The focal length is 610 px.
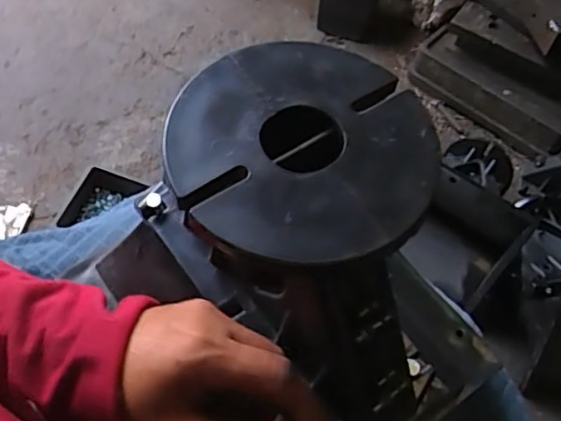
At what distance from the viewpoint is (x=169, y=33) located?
1.282m

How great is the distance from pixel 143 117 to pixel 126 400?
91.4cm

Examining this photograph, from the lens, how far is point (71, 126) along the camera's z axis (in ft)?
3.656

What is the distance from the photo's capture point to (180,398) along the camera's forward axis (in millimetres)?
295

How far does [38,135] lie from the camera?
109.6 centimetres

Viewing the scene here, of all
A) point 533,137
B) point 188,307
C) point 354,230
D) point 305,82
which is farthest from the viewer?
point 533,137

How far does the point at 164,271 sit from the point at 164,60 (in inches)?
34.73

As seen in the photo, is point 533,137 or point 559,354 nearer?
point 559,354

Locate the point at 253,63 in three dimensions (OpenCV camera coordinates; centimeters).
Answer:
(-1.3, -6.8, 28.4)

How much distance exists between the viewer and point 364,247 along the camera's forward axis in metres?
0.236

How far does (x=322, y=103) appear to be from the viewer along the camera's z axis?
0.903 feet

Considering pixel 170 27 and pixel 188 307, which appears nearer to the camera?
pixel 188 307

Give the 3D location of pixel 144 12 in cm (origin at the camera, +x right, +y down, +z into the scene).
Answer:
(-29.9, -43.5, 132.1)

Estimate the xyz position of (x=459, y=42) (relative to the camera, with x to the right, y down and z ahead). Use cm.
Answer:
(35.7, -33.5, 124.0)

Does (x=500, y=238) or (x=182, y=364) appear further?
(x=500, y=238)

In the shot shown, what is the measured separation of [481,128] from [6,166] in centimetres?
89.7

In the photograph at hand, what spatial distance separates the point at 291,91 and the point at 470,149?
0.846 m

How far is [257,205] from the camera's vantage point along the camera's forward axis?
0.246m

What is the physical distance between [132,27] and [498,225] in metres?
0.855

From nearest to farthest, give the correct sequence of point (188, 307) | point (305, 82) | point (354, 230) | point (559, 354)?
1. point (354, 230)
2. point (305, 82)
3. point (188, 307)
4. point (559, 354)

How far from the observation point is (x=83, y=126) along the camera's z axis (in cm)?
111.8

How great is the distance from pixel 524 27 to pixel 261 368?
103.6 cm

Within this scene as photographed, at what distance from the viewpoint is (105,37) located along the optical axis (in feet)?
4.158
